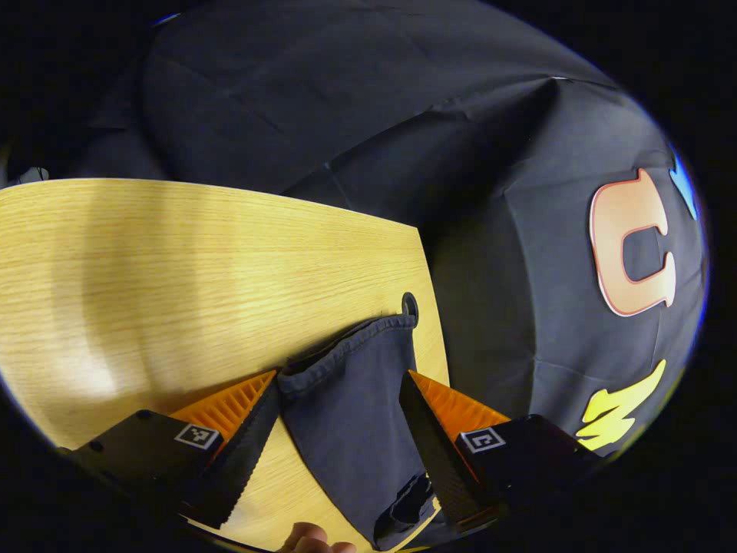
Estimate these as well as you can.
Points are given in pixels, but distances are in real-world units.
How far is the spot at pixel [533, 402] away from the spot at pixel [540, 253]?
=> 13 inches.
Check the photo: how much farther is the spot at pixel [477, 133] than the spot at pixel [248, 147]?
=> 2 inches.
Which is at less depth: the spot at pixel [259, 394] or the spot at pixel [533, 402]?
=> The spot at pixel [259, 394].
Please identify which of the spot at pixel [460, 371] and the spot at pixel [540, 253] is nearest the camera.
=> The spot at pixel [540, 253].
